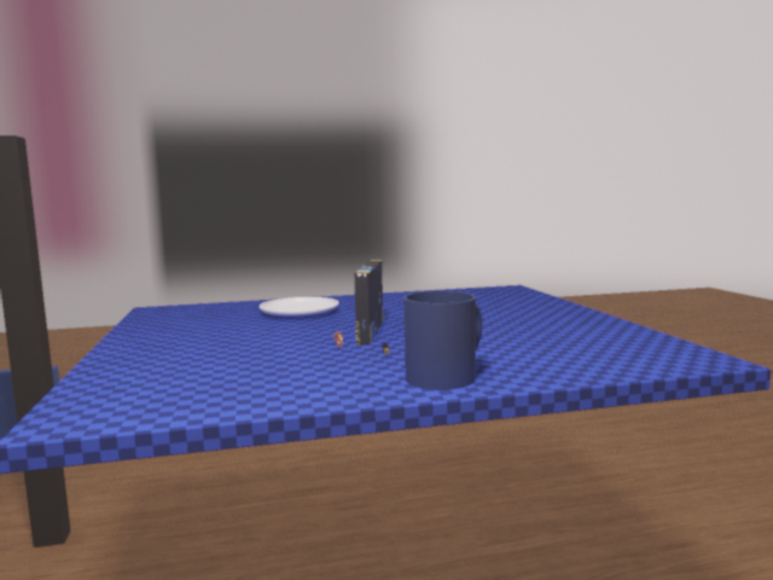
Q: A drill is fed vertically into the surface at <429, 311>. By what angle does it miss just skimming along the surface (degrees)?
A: about 0°
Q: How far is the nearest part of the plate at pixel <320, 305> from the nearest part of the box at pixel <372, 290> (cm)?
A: about 10.0 centimetres
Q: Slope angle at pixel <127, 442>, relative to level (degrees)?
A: about 90°
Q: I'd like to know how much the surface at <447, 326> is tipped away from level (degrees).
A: about 90°
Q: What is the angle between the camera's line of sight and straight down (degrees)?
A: about 81°
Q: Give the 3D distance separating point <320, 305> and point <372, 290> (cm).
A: about 31.5 centimetres
